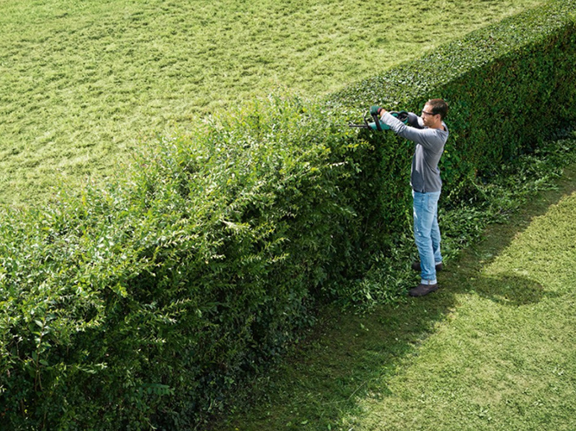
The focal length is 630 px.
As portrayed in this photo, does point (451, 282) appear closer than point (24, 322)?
No

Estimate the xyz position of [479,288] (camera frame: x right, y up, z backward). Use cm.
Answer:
(209, -79, -679)

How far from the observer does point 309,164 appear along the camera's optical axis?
5.90 metres

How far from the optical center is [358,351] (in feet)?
19.7

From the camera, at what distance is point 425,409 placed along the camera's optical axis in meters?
5.26

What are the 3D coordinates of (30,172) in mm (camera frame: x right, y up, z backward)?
(-4144, 689, -10175)

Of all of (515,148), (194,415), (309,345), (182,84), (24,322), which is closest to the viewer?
(24,322)

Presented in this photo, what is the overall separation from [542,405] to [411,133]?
2.78 metres

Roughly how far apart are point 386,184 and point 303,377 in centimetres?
244

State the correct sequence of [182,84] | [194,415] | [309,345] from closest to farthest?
[194,415]
[309,345]
[182,84]

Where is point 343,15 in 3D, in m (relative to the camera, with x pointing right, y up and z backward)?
(1.37, 4.98, -15.54)

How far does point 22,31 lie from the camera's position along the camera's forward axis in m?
15.7

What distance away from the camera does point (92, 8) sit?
1664 cm

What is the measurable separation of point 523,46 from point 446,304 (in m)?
4.56

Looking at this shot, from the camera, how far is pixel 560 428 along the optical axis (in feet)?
16.4

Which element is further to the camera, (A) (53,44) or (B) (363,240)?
(A) (53,44)

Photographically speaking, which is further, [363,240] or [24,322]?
[363,240]

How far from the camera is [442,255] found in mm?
7407

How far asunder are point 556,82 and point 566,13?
4.71ft

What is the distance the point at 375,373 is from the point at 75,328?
2830mm

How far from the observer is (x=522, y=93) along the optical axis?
29.9ft

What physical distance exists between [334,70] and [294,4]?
4.11 metres

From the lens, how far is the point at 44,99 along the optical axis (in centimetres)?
1254
